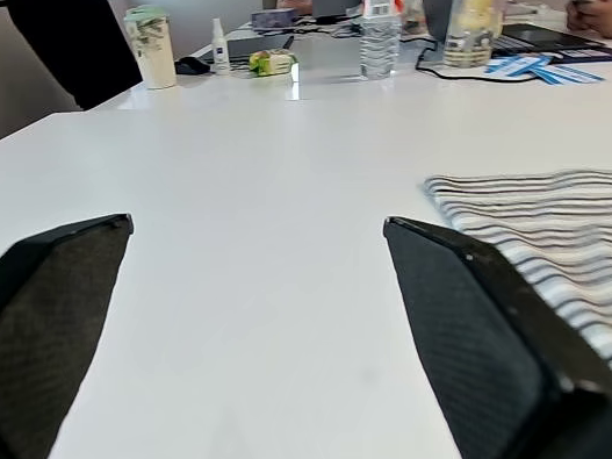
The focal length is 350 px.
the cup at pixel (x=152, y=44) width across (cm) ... 7.9
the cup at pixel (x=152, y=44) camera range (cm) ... 72.4
